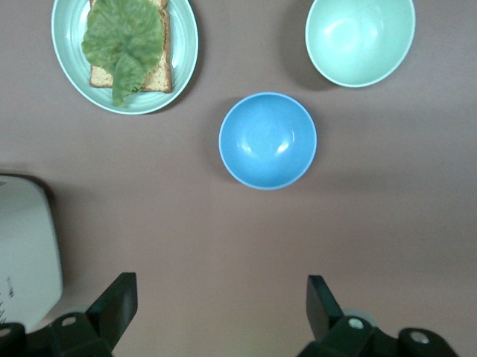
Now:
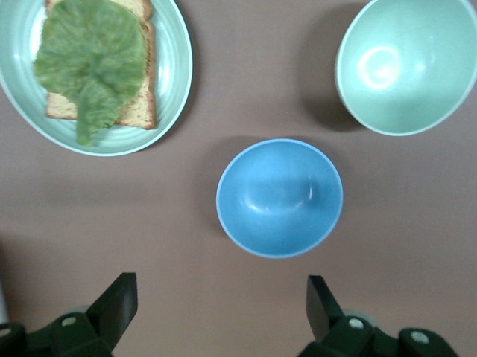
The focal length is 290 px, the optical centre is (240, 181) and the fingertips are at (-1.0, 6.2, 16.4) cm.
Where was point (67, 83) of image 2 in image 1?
[106, 58]
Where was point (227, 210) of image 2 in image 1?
[228, 152]
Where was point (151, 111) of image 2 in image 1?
[168, 78]
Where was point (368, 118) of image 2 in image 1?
[334, 75]
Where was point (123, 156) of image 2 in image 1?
[147, 114]
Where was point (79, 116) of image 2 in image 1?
[114, 83]
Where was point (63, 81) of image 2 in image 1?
[103, 57]
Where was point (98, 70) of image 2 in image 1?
[128, 47]
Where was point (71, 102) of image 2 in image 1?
[108, 73]
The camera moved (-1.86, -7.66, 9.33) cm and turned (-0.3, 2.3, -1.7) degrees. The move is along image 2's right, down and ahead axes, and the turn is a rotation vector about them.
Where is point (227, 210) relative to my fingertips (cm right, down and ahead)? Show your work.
In image 1: (228, 152)
Lens distortion: small
Without the rotation = (228, 152) rotated by (0.3, -2.3, 1.7) degrees = (217, 150)
Parallax in y = 150 − 210 = -60 px
Pixels from centre = 150 − 181 = -31 px
Depth = (focal length × move down − pixels from centre × move ahead) ÷ parallax = (290 × (-7.66) − (-31) × 9.33) ÷ (-60) = (-2221.4 − (-289.23)) ÷ (-60) = -1932.17 ÷ (-60) = 32.2 cm
Right of the camera = (x − centre x) × depth ÷ focal length = (227 − 240) × 32.2 ÷ 290 = -1.4 cm
Down from the camera = (y − centre y) × depth ÷ focal length = (210 − 181) × 32.2 ÷ 290 = 3.2 cm
From the fingertips = (right, down, depth) − fingertips = (-1.4, 3.2, 32.2) − (-1.0, 6.2, 16.4) = (-0.4, -3.0, 15.8) cm
If I closed now, would that point be between the fingertips? no
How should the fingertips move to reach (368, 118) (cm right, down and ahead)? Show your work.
In image 1: (334, 75)
Lens distortion: small
Without the rotation = (334, 75) rotated by (0.3, -2.3, 1.7) degrees = (325, 77)
Parallax in x = 325 − 368 = -43 px
Pixels from centre = 325 − 240 = 85 px
Depth = (focal length × move right − pixels from centre × move ahead) ÷ parallax = (290 × (-1.86) − 85 × 9.33) ÷ (-43) = (-539.4 − 793.05) ÷ (-43) = -1332.45 ÷ (-43) = 31.0 cm
Right of the camera = (x − centre x) × depth ÷ focal length = (368 − 240) × 31.0 ÷ 290 = 13.7 cm
Down from the camera = (y − centre y) × depth ÷ focal length = (118 − 181) × 31.0 ÷ 290 = -6.7 cm
From the fingertips = (right, down, depth) − fingertips = (13.7, -6.7, 31.0) − (-1.0, 6.2, 16.4) = (14.7, -12.9, 14.6) cm
If I closed now, would that point be between the fingertips? no
